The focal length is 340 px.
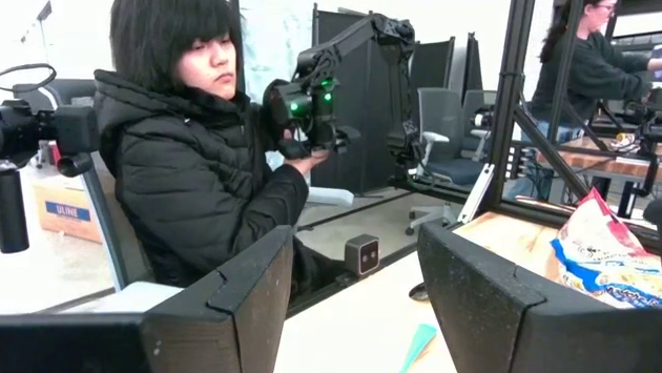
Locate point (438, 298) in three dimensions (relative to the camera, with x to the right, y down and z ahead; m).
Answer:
(0.029, 0.030, 0.092)

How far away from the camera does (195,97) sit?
1.877 ft

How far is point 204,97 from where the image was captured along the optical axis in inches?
22.64

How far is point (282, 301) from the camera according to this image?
9.1 centimetres

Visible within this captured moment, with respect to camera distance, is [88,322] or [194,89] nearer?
[88,322]

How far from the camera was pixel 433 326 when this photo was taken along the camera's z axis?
0.396m

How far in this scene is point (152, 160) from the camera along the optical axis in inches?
20.19

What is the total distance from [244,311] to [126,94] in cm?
56.5

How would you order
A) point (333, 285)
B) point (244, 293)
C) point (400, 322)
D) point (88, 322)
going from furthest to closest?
point (333, 285) → point (400, 322) → point (244, 293) → point (88, 322)

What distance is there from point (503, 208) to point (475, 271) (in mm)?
783

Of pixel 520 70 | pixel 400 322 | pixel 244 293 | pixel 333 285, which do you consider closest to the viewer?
pixel 244 293

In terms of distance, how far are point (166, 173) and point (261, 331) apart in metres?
0.503

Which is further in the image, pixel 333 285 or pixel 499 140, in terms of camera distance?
pixel 499 140

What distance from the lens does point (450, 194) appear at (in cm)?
84.4

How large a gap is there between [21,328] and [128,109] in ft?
1.865

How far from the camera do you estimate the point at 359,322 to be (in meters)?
0.402

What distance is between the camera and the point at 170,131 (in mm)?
529

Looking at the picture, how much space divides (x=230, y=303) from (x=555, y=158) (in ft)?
2.653

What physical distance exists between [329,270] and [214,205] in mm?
206

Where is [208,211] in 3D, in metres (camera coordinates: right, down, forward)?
(-0.189, 0.039, 0.529)

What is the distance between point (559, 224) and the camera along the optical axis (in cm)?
69.0

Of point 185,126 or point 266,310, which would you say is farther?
point 185,126

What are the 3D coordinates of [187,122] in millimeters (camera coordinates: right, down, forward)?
(-237, -106, 565)
